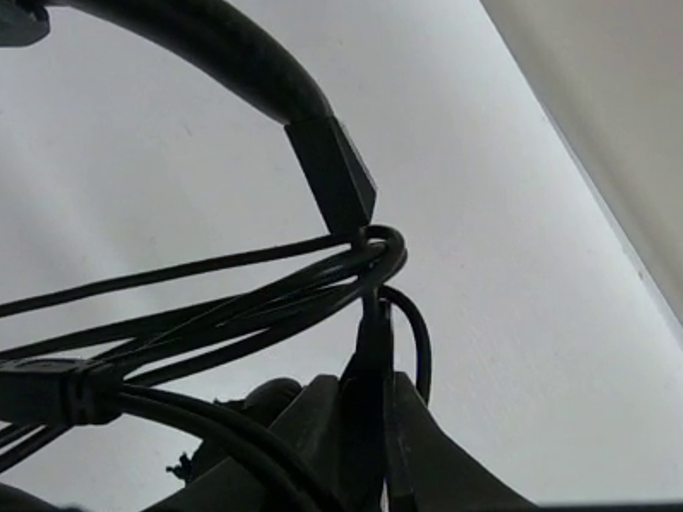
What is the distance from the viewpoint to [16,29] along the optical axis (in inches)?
5.96

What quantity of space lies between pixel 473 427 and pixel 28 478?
299 mm

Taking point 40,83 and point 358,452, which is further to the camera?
point 40,83

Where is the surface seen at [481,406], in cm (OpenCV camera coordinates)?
(10.6, 11.4, 49.9)

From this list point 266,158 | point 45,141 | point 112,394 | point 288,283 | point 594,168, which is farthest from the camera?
point 594,168

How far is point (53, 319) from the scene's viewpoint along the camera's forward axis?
429 mm

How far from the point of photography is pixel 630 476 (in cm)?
52.5

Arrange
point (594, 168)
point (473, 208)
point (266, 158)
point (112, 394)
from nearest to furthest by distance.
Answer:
point (112, 394), point (266, 158), point (473, 208), point (594, 168)

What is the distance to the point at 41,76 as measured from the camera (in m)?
0.46

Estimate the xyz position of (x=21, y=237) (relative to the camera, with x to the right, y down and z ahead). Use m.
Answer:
(-0.198, -0.011, 0.433)

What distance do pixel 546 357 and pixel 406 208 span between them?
0.16 m

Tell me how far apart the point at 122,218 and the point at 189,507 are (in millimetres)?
400

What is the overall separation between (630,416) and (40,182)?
1.555 ft

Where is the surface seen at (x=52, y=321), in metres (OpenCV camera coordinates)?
(-0.179, 0.041, 0.429)

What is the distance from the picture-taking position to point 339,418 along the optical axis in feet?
0.44

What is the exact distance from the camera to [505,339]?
1.693 ft

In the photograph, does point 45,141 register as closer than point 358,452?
No

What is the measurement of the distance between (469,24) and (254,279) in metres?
0.28

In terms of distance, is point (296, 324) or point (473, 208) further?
point (473, 208)

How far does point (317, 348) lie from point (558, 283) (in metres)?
0.21

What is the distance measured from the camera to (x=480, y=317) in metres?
0.51

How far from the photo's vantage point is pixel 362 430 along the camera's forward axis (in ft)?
0.45

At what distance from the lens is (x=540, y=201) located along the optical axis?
0.55 meters
